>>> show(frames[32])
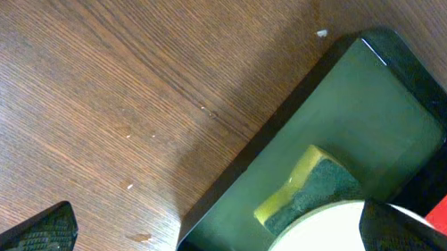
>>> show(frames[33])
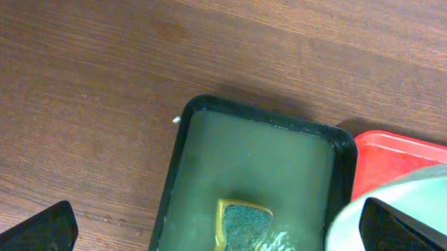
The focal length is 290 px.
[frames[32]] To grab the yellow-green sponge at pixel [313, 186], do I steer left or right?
I'd say right.
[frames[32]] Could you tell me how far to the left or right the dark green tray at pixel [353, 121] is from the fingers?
I'd say 133 mm right.
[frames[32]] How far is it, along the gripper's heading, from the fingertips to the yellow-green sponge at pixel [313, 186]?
Close to 147 mm.
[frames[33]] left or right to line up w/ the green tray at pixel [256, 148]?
From what I can see, right.
